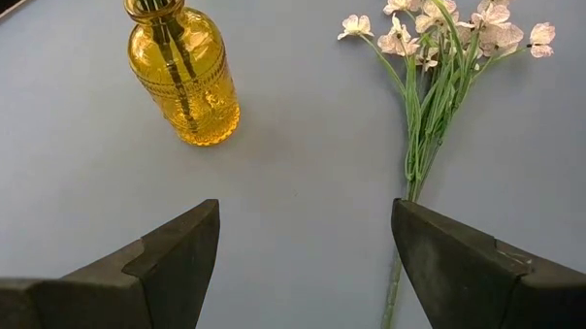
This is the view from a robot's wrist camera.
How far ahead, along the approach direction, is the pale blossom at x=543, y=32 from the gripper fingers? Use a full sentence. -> The axial distance from the jaws to the pale blossom at x=543, y=32 is 203 millimetres.
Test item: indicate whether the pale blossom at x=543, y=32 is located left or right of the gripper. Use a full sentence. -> Compared with the jaws, the pale blossom at x=543, y=32 is off to the right.
